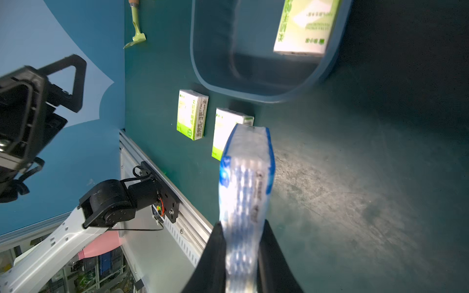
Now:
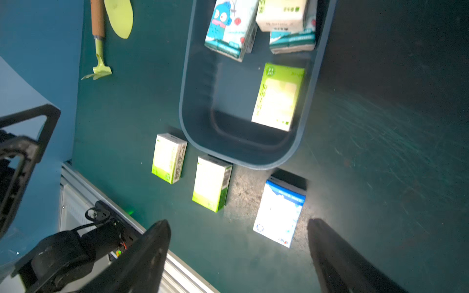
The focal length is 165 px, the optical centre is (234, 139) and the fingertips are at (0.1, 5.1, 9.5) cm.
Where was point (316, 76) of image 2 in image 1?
out of view
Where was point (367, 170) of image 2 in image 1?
out of view
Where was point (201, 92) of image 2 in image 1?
[217, 30]
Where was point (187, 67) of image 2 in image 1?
out of view
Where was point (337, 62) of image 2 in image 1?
out of view
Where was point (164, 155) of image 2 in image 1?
[185, 109]
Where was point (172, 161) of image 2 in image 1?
[193, 115]
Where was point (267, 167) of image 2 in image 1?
[288, 95]
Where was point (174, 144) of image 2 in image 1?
[194, 97]
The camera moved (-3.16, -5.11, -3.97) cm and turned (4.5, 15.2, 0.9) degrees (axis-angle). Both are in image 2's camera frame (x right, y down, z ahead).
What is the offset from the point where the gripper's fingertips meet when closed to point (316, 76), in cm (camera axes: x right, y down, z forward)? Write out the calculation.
Match in image 1: out of view, so can't triangulate
Depth ~ 16.2 cm
Right of the camera ~ 8.1 cm
Down from the camera ~ -5.8 cm
From the fingertips = (right, down, depth) - fingertips = (8.1, -5.8, 16.2) - (0.1, 5.1, 9.5) = (8.0, -10.9, 6.7) cm
Would closing now pinch that exact spot? no
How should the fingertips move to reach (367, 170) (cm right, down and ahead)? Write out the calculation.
Match in image 1: out of view, so can't triangulate
Depth ~ 20.0 cm
Right of the camera ~ 16.2 cm
Down from the camera ~ 3.6 cm
From the fingertips = (right, down, depth) - fingertips = (16.2, 3.6, 20.0) - (0.1, 5.1, 9.5) = (16.1, -1.5, 10.5) cm
Would closing now pinch that exact spot? no
